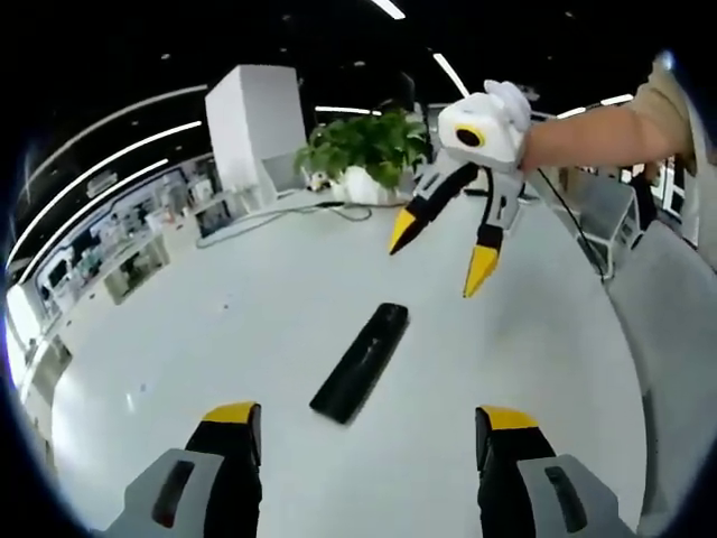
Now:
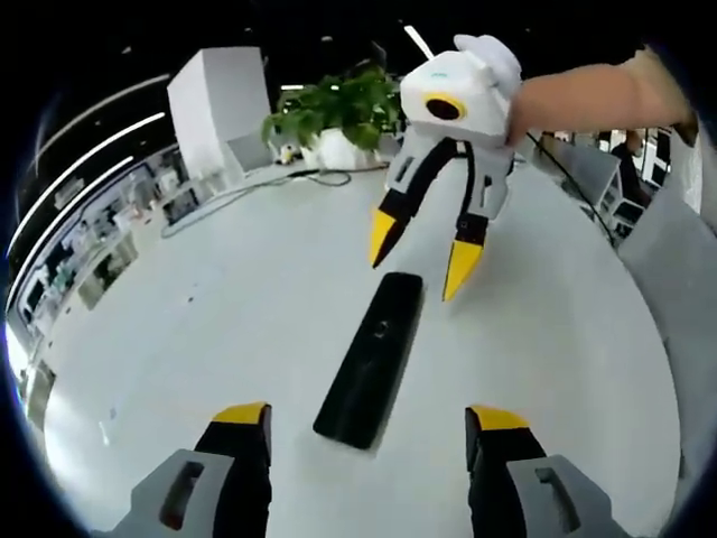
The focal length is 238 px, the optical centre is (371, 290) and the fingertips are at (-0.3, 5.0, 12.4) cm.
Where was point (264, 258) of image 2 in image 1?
[289, 280]
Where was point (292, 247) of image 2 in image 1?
[314, 273]
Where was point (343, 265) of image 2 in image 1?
[358, 289]
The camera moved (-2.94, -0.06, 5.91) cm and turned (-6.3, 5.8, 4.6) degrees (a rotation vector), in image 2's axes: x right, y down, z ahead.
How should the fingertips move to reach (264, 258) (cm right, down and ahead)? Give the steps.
Same point in image 1: (289, 280)
Lens distortion: small
Corrected for the turn = (289, 280) rotated by (6.3, -5.8, -4.6) degrees = (258, 261)
Parallax in x = 258 - 264 = -6 px, too small to triangulate
Estimated depth ≈ 29.3 cm
Right of the camera ≈ -14.3 cm
Down from the camera ≈ -4.3 cm
Offset = (right, down, depth) - fingertips = (-14.3, -4.3, 29.3) - (-0.3, 5.0, 12.4) = (-14.0, -9.3, 16.9) cm
Would closing now pinch that exact spot? no
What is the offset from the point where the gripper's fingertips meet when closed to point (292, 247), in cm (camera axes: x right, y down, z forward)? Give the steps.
Same point in image 1: (314, 273)
Lens distortion: small
Corrected for the turn = (314, 273) rotated by (6.3, -5.8, -4.6) degrees = (285, 251)
Parallax in x = 285 - 292 = -7 px, too small to triangulate
Estimated depth ≈ 30.2 cm
Right of the camera ≈ -10.6 cm
Down from the camera ≈ -5.8 cm
Offset = (right, down, depth) - fingertips = (-10.6, -5.8, 30.2) - (-0.3, 5.0, 12.4) = (-10.3, -10.8, 17.8) cm
Would closing now pinch that exact spot? no
